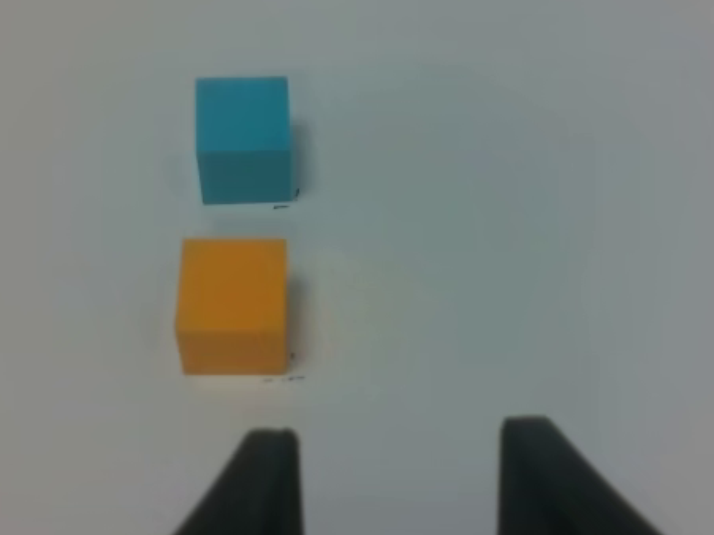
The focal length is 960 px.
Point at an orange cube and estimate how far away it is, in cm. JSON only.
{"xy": [231, 301], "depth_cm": 36.2}
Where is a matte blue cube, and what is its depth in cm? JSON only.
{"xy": [241, 114], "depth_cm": 41.4}
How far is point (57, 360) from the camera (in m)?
0.388
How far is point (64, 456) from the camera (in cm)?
36.6
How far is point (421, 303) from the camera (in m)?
0.414
